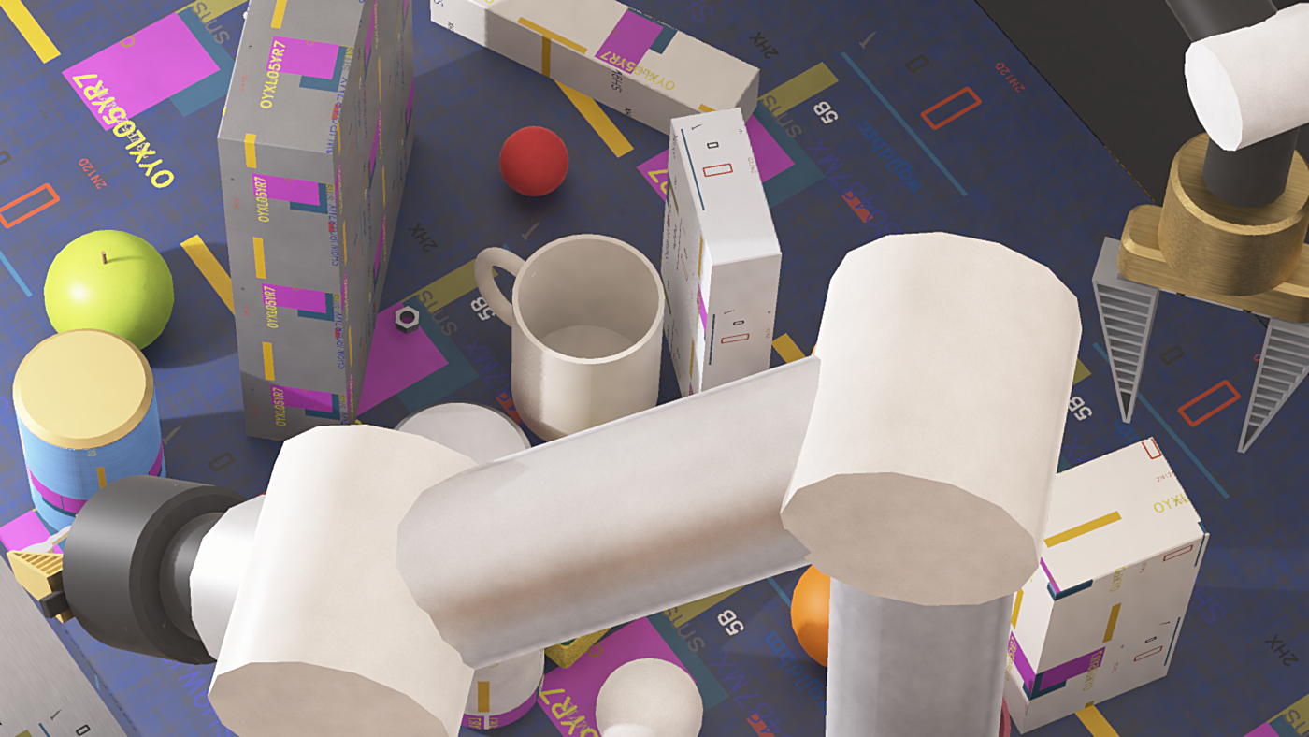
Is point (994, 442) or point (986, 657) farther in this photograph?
point (986, 657)

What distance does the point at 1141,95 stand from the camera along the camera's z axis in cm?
265.7

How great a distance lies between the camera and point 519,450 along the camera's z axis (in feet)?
7.551

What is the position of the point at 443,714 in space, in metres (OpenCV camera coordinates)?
(-0.085, 0.139, 1.695)

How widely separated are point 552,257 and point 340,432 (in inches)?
23.09

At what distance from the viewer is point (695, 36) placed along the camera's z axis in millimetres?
2489

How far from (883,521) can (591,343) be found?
2.449 feet

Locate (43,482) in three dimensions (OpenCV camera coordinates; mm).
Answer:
(-327, 61, 2259)

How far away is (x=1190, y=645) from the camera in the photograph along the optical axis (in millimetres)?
2294

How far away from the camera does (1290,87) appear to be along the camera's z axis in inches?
77.83

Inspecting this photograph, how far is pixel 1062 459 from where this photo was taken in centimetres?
235.1

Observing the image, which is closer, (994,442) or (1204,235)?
(994,442)

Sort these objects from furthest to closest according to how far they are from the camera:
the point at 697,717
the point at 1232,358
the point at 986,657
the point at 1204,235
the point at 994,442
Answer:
1. the point at 1232,358
2. the point at 697,717
3. the point at 1204,235
4. the point at 986,657
5. the point at 994,442

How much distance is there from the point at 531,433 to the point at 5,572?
0.779 m

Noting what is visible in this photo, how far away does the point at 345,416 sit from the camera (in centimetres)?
230.6

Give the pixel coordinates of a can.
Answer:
(85, 419)

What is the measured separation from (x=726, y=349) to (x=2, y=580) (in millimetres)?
917

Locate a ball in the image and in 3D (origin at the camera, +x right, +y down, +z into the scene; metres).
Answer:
[649, 701], at (-0.003, 0.174, 2.203)

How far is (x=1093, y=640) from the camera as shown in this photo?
2.196m
